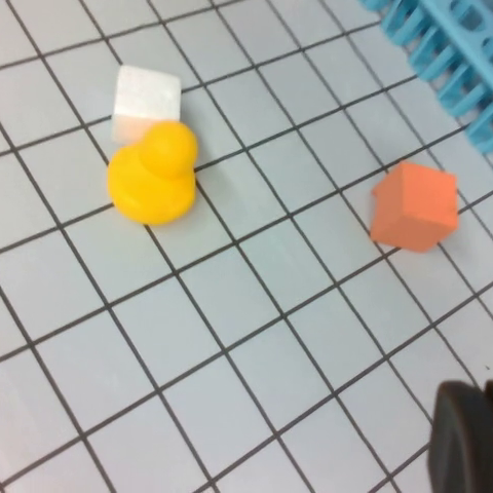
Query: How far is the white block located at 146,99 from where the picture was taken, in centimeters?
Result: 32.7 cm.
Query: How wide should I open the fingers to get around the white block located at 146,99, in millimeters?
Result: 34 mm.
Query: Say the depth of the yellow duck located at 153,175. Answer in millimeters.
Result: 313 mm.
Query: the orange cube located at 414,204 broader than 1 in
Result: Yes.
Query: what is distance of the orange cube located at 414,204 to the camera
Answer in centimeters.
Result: 34.0 cm.
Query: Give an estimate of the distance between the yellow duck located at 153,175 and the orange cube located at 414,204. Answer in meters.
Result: 0.143 m.
